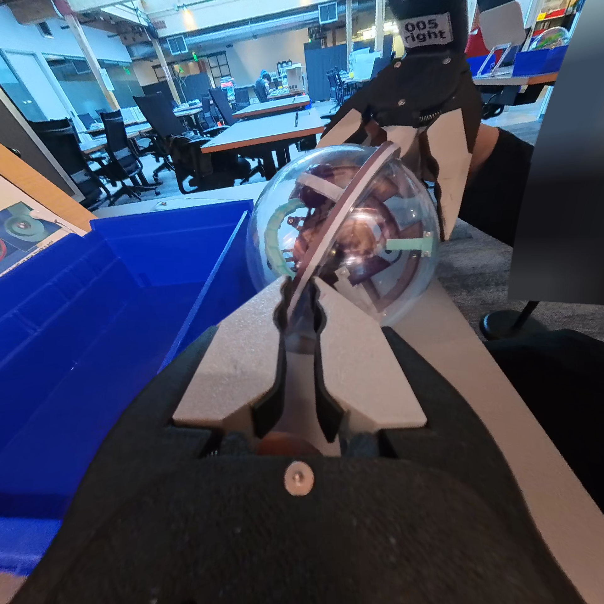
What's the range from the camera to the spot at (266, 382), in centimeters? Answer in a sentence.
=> The spot at (266, 382) is at a depth of 7.4 cm.
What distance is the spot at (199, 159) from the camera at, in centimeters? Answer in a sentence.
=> The spot at (199, 159) lies at roughly 186.5 cm from the camera.
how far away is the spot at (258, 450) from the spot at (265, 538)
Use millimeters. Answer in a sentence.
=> Taking depth into account, the spot at (265, 538) and the spot at (258, 450) are 154 mm apart.
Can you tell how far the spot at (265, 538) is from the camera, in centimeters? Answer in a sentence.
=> The z-distance from the camera to the spot at (265, 538) is 4.2 cm.
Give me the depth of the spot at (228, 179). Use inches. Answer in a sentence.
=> The camera sees the spot at (228, 179) at a depth of 80.3 in.
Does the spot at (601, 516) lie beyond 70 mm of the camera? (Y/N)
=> Y.
